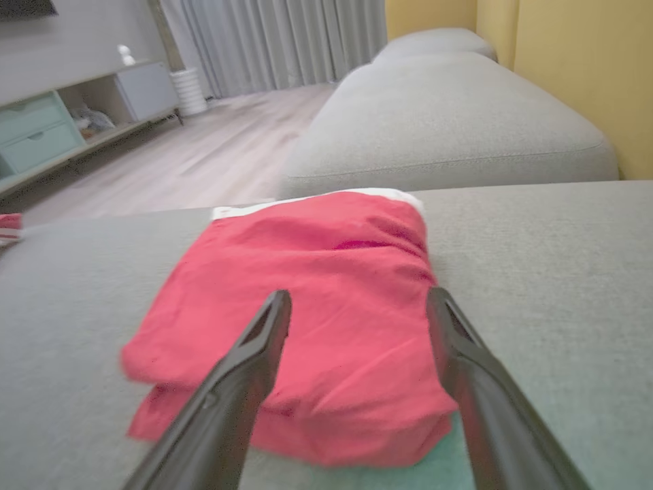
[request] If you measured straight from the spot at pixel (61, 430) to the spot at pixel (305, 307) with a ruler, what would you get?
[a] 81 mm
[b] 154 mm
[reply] b
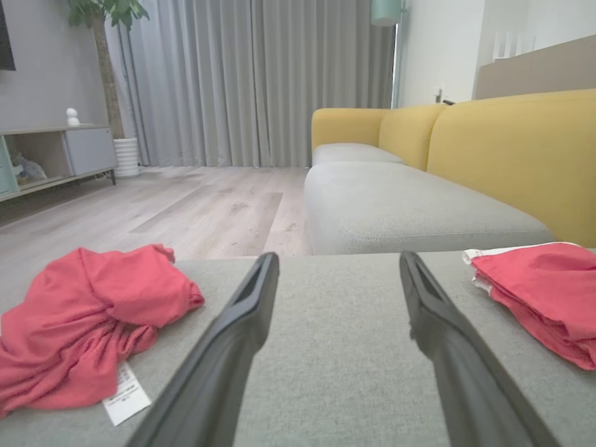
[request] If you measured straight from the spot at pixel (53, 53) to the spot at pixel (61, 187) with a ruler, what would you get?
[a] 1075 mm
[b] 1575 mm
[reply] a
